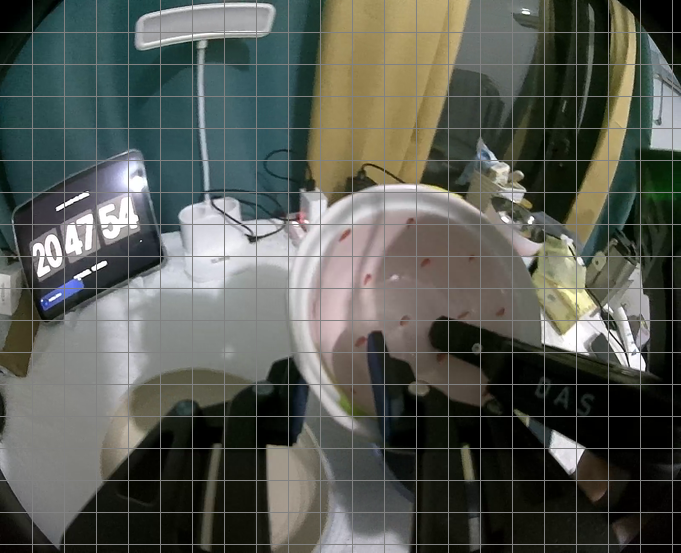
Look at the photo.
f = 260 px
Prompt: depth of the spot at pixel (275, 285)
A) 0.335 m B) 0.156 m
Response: A

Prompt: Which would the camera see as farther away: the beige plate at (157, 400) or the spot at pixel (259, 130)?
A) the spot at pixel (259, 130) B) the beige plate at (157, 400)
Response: A

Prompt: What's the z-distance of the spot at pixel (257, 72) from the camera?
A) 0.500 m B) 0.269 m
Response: B

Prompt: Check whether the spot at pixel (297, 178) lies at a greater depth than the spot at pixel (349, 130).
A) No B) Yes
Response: B

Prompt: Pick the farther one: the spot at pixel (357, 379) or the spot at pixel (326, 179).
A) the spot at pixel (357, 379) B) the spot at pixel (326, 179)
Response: B

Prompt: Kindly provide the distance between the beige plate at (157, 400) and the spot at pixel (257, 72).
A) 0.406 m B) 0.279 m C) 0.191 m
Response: A

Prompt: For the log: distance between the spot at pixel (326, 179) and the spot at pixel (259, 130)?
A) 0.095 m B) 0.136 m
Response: B

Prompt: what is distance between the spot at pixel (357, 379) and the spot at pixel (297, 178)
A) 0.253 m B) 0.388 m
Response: B

